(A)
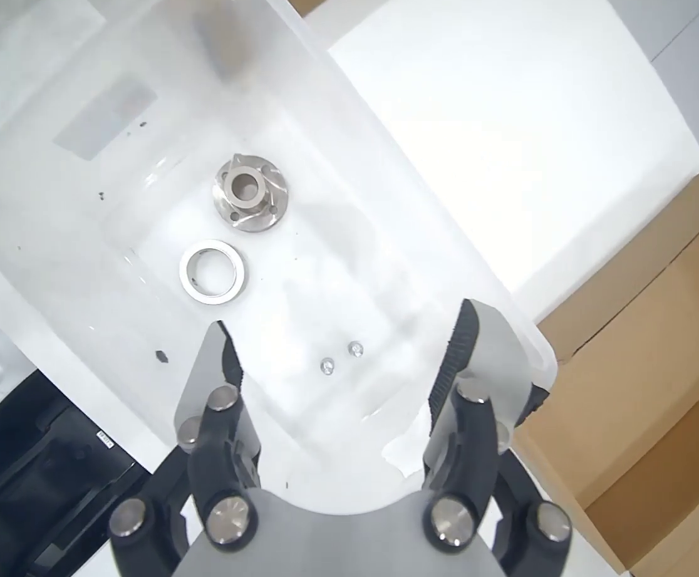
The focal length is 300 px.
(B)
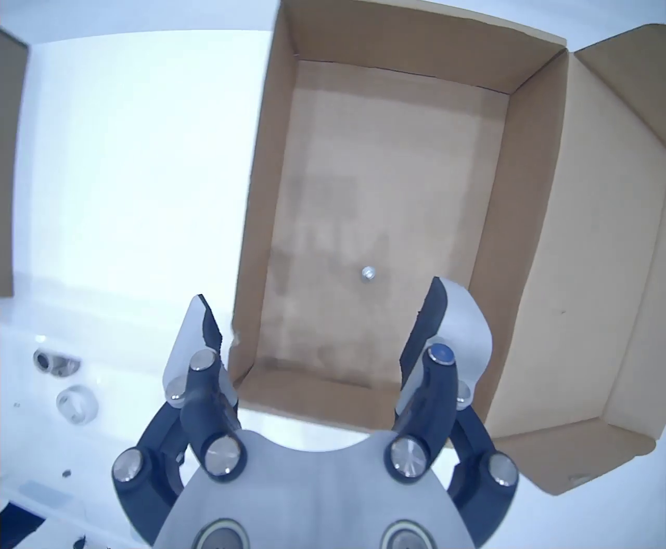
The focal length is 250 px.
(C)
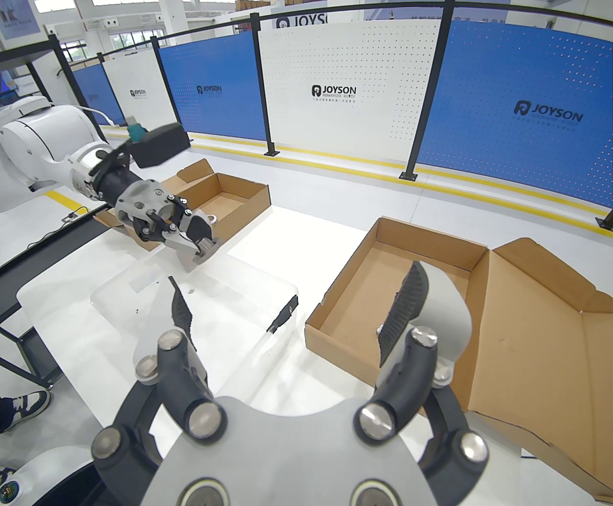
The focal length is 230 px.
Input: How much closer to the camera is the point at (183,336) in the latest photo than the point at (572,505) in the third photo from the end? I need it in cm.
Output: 14.8 cm
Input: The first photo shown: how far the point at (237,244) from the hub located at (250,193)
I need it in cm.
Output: around 4.3 cm
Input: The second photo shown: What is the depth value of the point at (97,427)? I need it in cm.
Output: around 30.0 cm
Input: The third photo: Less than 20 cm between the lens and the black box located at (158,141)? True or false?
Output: false
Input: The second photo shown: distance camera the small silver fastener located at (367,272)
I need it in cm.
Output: around 25.3 cm
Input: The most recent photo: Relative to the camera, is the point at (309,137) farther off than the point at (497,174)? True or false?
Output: true
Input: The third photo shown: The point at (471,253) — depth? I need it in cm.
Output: around 43.2 cm
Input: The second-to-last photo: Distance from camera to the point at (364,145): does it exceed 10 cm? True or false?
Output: true
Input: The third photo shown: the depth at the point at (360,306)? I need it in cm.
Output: around 41.4 cm
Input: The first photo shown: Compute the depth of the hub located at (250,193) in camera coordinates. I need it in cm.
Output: around 24.2 cm
